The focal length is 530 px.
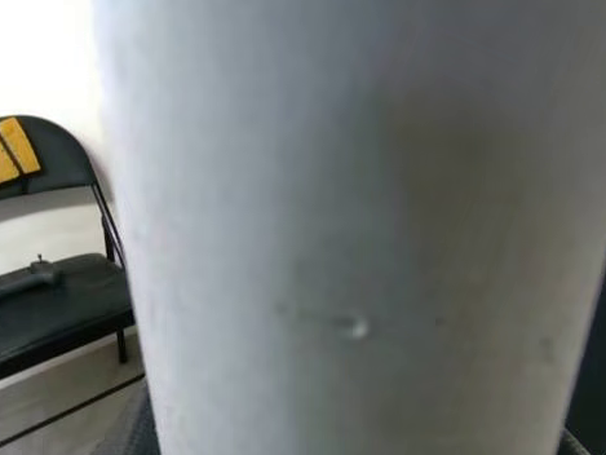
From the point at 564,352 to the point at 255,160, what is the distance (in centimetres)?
3.9

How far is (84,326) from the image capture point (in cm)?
95.4

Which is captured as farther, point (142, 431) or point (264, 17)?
point (142, 431)

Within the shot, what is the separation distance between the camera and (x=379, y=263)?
0.049 m

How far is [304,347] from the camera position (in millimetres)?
51

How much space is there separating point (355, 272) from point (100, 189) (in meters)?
1.211

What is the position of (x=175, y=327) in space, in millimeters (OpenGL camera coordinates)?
(-14, -11, -56)

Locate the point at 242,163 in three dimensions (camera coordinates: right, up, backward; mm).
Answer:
(-5, 6, -46)

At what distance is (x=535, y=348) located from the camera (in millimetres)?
55

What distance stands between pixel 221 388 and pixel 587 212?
0.134 ft

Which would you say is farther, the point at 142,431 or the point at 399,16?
the point at 142,431

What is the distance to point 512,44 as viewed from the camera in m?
0.044

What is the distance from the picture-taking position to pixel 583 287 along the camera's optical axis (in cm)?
5.5

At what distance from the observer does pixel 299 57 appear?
43 millimetres

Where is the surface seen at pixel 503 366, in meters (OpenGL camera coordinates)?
(0.021, -0.014, -0.054)

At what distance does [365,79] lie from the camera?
4.3 cm

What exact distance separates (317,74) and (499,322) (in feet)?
0.098

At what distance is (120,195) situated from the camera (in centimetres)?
5.7
